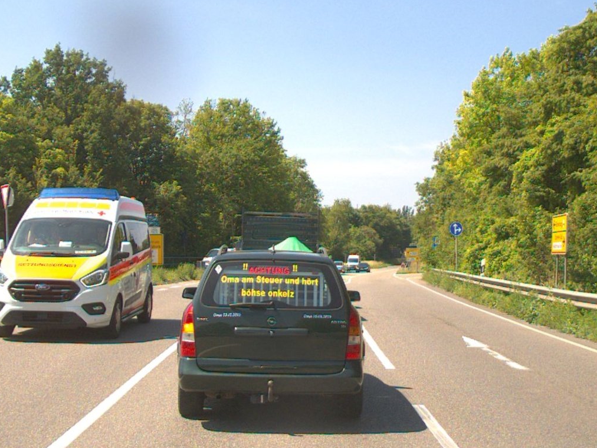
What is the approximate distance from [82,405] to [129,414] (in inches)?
26.2

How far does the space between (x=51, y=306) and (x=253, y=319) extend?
8232mm

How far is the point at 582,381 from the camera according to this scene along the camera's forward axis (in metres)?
11.3

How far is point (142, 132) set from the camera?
71177 millimetres

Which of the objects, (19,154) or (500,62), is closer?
(500,62)

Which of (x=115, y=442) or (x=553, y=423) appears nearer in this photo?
(x=115, y=442)

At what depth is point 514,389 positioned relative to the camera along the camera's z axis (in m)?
10.5

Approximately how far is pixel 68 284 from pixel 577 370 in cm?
786

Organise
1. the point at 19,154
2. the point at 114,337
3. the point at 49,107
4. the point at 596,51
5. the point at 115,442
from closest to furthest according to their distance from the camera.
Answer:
the point at 115,442, the point at 114,337, the point at 596,51, the point at 19,154, the point at 49,107

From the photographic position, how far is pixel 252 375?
7797 mm

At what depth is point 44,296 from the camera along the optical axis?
15391 millimetres

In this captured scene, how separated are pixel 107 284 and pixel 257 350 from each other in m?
8.00

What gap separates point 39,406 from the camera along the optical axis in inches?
349

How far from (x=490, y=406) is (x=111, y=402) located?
3675mm

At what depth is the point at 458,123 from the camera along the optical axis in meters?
51.9

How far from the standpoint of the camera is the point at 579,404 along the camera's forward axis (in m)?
9.49

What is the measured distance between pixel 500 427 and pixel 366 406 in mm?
1171

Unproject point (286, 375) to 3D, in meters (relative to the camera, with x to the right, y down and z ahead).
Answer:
(-0.10, 1.19, 7.78)

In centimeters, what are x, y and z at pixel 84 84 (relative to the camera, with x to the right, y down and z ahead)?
(-1521, -948, 6795)

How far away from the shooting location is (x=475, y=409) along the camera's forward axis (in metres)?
9.09

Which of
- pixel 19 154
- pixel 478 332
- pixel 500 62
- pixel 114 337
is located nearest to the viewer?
pixel 114 337

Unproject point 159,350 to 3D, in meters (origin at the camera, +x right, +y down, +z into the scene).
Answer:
(-2.01, 1.74, 13.77)

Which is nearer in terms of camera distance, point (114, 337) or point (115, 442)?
point (115, 442)
